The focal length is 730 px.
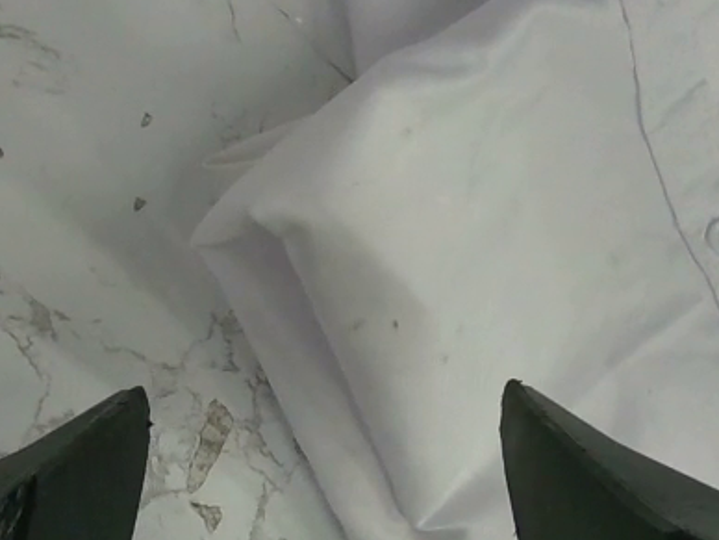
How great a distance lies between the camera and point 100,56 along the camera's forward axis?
0.192 metres

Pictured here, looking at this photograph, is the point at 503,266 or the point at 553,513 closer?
the point at 553,513

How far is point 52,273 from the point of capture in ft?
0.611

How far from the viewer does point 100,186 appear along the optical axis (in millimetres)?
192

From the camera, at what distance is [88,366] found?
19.1 centimetres

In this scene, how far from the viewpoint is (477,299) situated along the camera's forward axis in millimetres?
191

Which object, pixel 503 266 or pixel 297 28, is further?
pixel 297 28

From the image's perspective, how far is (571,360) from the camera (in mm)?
219

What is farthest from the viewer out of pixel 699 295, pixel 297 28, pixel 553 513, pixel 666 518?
pixel 699 295

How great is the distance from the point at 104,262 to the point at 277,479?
0.272 feet

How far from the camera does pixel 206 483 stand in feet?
0.678

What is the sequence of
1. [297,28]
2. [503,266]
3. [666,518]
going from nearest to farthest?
[666,518], [503,266], [297,28]

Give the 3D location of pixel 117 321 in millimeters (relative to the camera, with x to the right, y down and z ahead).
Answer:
(-66, 14, 194)

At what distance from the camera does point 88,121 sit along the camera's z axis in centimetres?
19.0

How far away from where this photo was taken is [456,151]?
7.13 inches

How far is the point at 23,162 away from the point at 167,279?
0.048 m

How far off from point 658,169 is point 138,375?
0.170 meters

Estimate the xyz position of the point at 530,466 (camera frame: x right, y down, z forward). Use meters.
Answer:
(0.030, 0.034, 0.125)

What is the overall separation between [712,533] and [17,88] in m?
0.179

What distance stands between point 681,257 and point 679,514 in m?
0.173

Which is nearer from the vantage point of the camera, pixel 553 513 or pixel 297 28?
pixel 553 513

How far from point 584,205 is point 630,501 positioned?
145 millimetres

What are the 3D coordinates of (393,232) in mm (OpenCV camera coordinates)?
(8, -8, 169)
